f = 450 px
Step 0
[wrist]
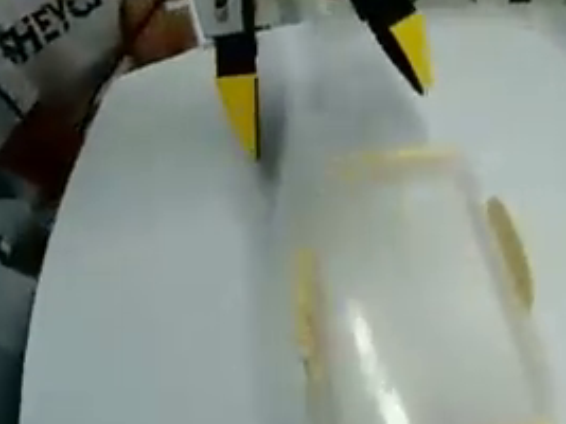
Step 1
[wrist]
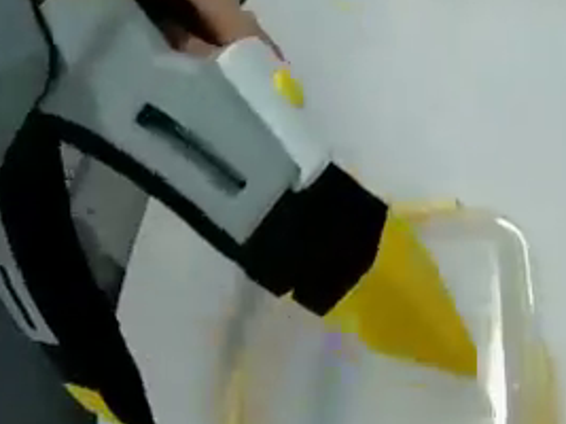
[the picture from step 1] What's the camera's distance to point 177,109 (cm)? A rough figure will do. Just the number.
8

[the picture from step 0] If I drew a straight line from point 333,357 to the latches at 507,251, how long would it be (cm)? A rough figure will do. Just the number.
11

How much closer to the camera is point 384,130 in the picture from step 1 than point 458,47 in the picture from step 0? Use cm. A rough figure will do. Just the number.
8

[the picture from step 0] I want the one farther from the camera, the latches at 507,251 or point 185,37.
point 185,37

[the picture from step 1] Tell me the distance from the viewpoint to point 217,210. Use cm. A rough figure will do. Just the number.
9

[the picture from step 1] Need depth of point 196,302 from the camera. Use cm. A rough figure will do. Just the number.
29

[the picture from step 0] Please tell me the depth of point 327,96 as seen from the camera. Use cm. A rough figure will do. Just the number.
35

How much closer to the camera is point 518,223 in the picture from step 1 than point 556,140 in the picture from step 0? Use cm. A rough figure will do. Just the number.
6

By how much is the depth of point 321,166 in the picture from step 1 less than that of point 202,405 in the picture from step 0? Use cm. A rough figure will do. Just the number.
12

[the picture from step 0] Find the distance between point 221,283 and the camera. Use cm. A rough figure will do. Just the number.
25

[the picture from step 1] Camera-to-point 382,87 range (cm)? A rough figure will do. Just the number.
32

